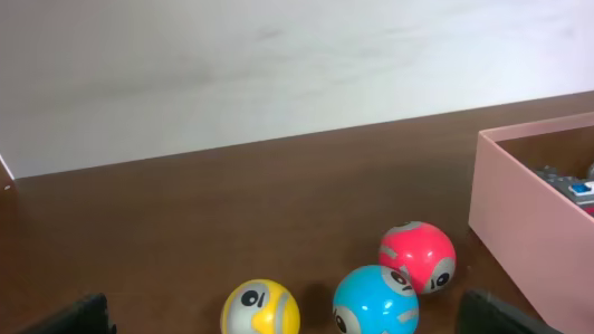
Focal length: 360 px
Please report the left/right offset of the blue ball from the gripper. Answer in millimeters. 56mm to the right
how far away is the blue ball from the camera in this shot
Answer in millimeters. 233mm
